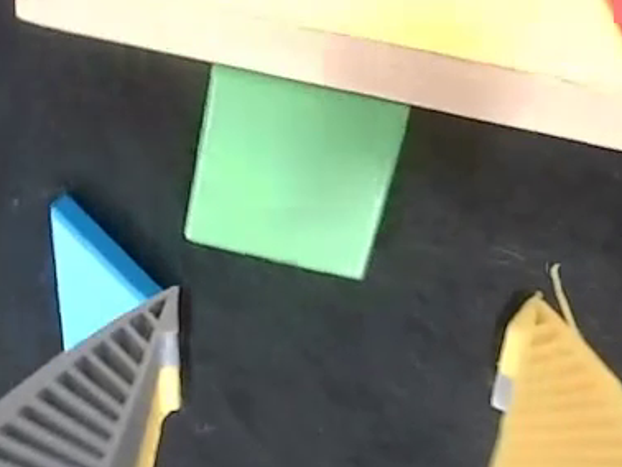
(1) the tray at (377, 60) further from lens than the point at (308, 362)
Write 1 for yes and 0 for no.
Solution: 0
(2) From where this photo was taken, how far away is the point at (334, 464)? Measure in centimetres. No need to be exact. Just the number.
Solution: 18
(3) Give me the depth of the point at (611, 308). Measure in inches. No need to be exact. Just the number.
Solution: 6
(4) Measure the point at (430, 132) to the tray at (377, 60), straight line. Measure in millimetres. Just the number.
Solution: 21
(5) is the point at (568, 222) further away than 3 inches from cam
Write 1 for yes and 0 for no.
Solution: 1
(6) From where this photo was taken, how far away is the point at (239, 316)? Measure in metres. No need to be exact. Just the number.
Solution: 0.17
